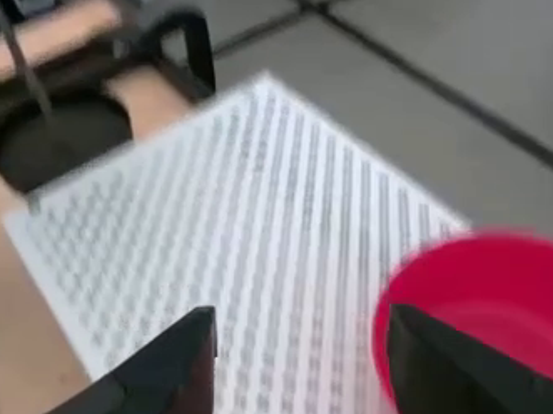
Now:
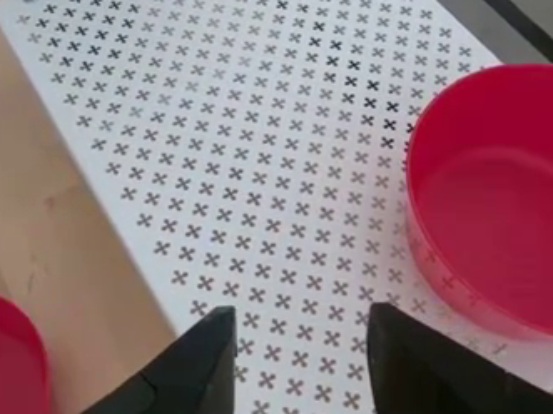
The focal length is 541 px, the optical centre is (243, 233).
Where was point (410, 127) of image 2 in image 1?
[383, 290]
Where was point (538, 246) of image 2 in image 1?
hidden
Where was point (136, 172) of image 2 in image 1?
hidden
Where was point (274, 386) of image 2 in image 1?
out of view
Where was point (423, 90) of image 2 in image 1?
[391, 253]
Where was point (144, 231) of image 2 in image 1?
out of view
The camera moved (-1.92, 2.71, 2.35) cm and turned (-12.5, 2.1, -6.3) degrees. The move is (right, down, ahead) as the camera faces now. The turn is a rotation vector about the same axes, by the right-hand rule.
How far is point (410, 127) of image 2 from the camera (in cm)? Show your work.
Same point in image 1: (383, 290)
Lens distortion: small
Without the rotation = (383, 290) rotated by (12.5, -2.1, 6.3) degrees = (361, 186)
Disparity in y = 186 - 127 = 59 px
Pixels from centre = 186 - 233 = -47 px
Depth = (focal length * move down - pixels from centre * move ahead) / disparity = (541 * 2.71 - (-47) * 2.35) / 59 = (1466.11 - (-110.45)) / 59 = 1576.56 / 59 = 26.7 cm
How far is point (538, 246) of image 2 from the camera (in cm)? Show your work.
Same point in image 1: hidden, so can't triangulate
Estimated depth ~ 23.7 cm
